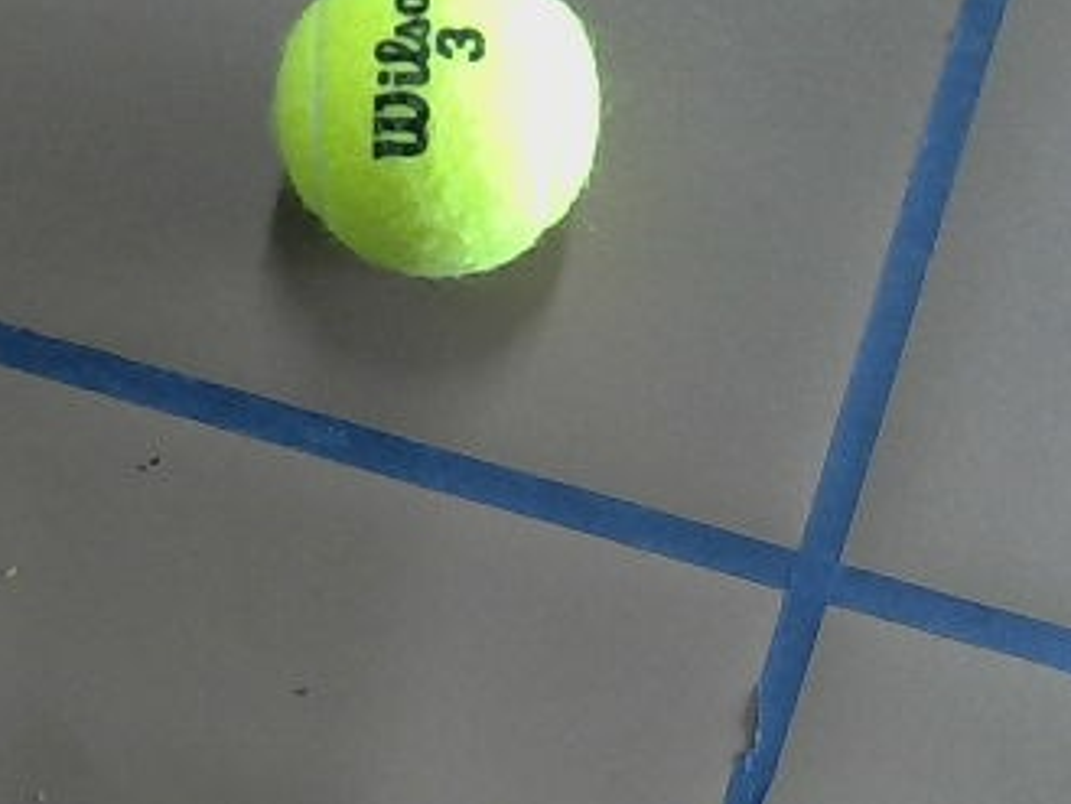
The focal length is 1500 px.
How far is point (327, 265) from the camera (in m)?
0.36
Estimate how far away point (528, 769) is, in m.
0.36
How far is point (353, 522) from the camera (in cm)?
35.8
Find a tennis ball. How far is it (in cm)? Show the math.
Location: (434, 102)
Endpoints: (275, 107), (597, 107)
Span in pixels = 597 - 275 = 322 px
Physical span ≈ 6.6 cm
Distance from the camera = focal length · physical span / span in pixels = 1500 · 6.6 / 322 = 30.7 cm
